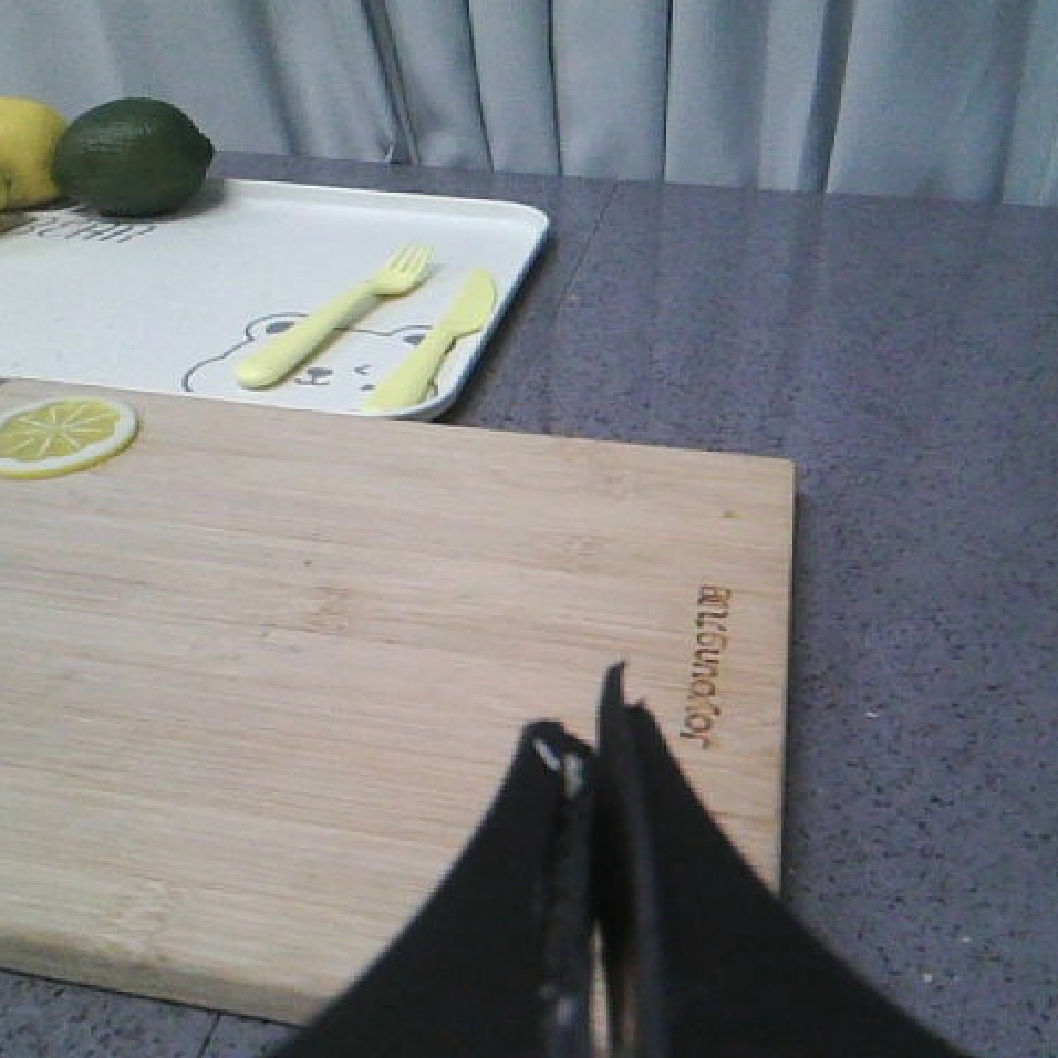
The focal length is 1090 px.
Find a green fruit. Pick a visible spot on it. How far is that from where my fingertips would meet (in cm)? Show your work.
Where the fingertips would meet: pixel (598, 800), depth: about 11.7 cm
Green fruit: pixel (131, 160), depth: about 62.3 cm
Forward = object depth - fingertip depth = 62.3 - 11.7 = 50.6 cm
Right of the fingertips: about -25.2 cm
Down from the fingertips: about -22.5 cm
Total distance = sqrt(forward^2 + right^2 + down^2) = sqrt(50.6^2 + (-25.2)^2 + (-22.5)^2) = 60.8 cm
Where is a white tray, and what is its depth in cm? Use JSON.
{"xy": [74, 295], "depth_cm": 56.1}
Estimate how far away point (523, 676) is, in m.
0.319
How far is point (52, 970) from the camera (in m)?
0.254
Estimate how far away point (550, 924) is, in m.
0.076
